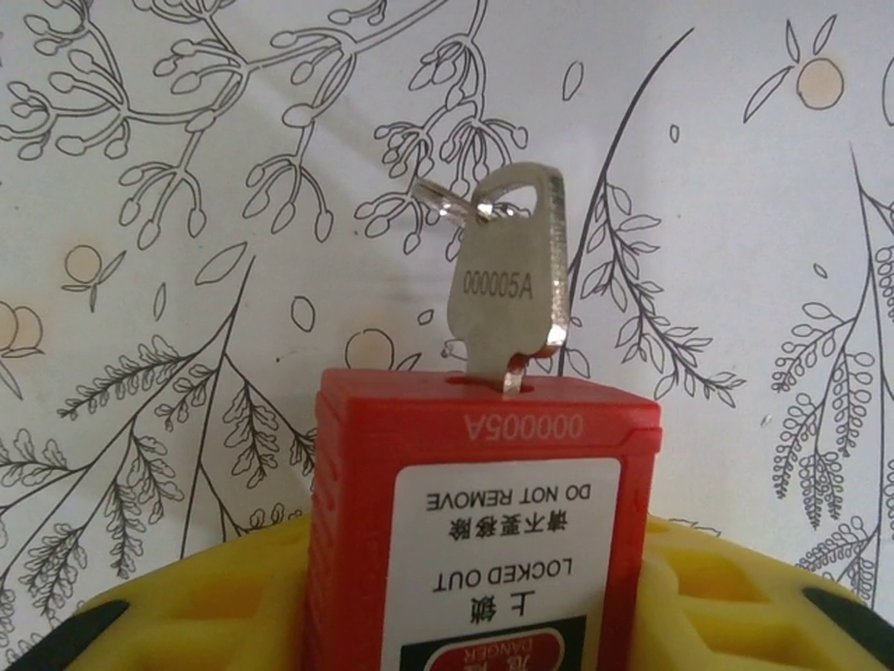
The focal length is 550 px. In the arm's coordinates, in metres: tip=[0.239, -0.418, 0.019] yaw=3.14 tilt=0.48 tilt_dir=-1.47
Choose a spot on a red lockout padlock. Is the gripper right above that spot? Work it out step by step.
Red lockout padlock: pixel (482, 495)
Going straight down, the gripper lands at: (462, 535)
Error right in the picture ≈ 0.004 m
Error up in the picture ≈ 0.017 m
Picture right, in the arm's axes = (cos(yaw), sin(yaw)) = (cos(3.14), sin(3.14)) = (-1.000, 0.002)
Picture up, in the arm's axes = (-sin(yaw), cos(yaw)) = (-0.002, -1.000)
Move = error right × picture right + error up × picture up = 0.004 × (-1.000, 0.002) + 0.017 × (-0.002, -1.000) = (-0.004, -0.017) m
Goal = tip + move = (0.239, -0.418) + (-0.004, -0.017) = (0.235, -0.435) m
Length of the move = √((-0.004)² + (-0.017)²) = 0.017 m
Lined up (within 0.02 m)? 0.017 < 0.02, so yes
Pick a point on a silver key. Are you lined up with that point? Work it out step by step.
Silver key: pixel (507, 308)
Going straight down, the gripper lands at: (462, 535)
Error right in the picture ≈ 0.007 m
Error up in the picture ≈ 0.037 m
Picture right, in the arm's axes = (cos(yaw), sin(yaw)) = (cos(3.14), sin(3.14)) = (-1.000, 0.002)
Picture up, in the arm's axes = (-sin(yaw), cos(yaw)) = (-0.002, -1.000)
Move = error right × picture right + error up × picture up = 0.007 × (-1.000, 0.002) + 0.037 × (-0.002, -1.000) = (-0.007, -0.037) m
Goal = tip + move = (0.239, -0.418) + (-0.007, -0.037) = (0.232, -0.455) m
Length of the move = √((-0.007)² + (-0.037)²) = 0.038 m
Lined up (within 0.02 m)? 0.038 ≥ 0.02, so no
